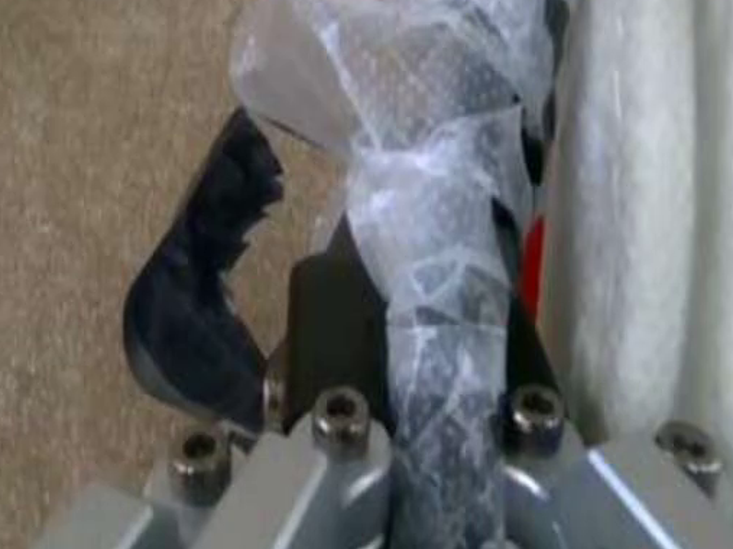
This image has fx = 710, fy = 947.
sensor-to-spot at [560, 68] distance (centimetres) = 11.8
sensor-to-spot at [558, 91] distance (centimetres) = 12.0
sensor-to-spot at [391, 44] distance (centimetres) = 11.3
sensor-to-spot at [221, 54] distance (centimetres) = 49.5
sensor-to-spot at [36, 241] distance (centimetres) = 42.1
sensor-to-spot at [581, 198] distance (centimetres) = 11.9
